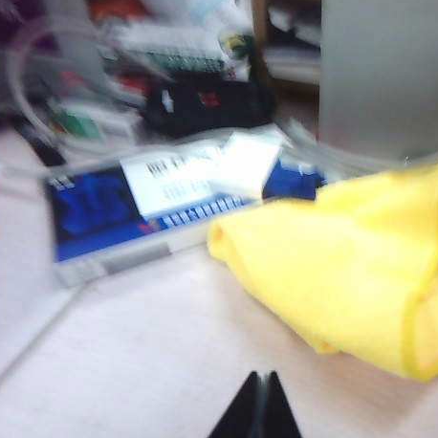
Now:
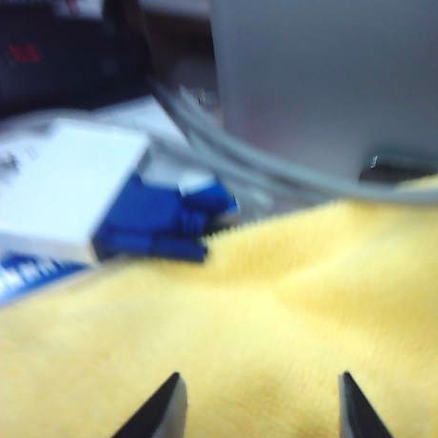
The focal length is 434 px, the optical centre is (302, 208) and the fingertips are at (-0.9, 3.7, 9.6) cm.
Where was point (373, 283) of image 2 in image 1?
[398, 207]
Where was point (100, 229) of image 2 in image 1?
[268, 180]
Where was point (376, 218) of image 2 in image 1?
[401, 178]
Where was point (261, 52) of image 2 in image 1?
[345, 98]
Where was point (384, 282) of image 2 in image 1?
[404, 206]
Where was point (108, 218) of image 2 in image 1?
[271, 176]
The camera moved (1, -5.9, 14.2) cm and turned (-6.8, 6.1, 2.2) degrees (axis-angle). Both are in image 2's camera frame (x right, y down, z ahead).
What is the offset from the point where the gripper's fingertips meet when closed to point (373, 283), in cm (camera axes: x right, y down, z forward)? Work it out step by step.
In image 1: (398, 207)
Lens distortion: small
With the camera's turn undone = (398, 207) rotated by (6.8, -6.1, -2.2) degrees = (350, 153)
Disparity in y = 153 − 283 = -130 px
Pixels from centre = 153 − 208 = -55 px
Depth = (focal length × move down − pixels from centre × move ahead) ÷ disparity = (434 × (-5.9) − (-55) × 14.2) ÷ (-130) = (-2560.6 − (-781)) ÷ (-130) = -1779.6 ÷ (-130) = 13.7 cm
Right of the camera = (x − centre x) × depth ÷ focal length = (373 − 302) × 13.7 ÷ 434 = 2.2 cm
Down from the camera = (y − centre y) × depth ÷ focal length = (283 − 208) × 13.7 ÷ 434 = 2.4 cm
Offset = (right, down, depth) − fingertips = (2.2, 2.4, 13.7) − (-0.9, 3.7, 9.6) = (3.1, -1.3, 4.1) cm
Between the fingers? no
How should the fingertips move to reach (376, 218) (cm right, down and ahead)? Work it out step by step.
In image 1: (401, 178)
Lens distortion: small
With the camera's turn undone = (401, 178) rotated by (6.8, -6.1, -2.2) degrees = (352, 124)
Disparity in y = 124 − 218 = -94 px
Pixels from centre = 124 − 208 = -84 px
Depth = (focal length × move down − pixels from centre × move ahead) ÷ disparity = (434 × (-5.9) − (-84) × 14.2) ÷ (-94) = (-2560.6 − (-1192.8)) ÷ (-94) = -1367.8 ÷ (-94) = 14.6 cm
Right of the camera = (x − centre x) × depth ÷ focal length = (376 − 302) × 14.6 ÷ 434 = 2.5 cm
Down from the camera = (y − centre y) × depth ÷ focal length = (218 − 208) × 14.6 ÷ 434 = 0.3 cm
Offset = (right, down, depth) − fingertips = (2.5, 0.3, 14.6) − (-0.9, 3.7, 9.6) = (3.4, -3.4, 5.0) cm
Between the fingers? no
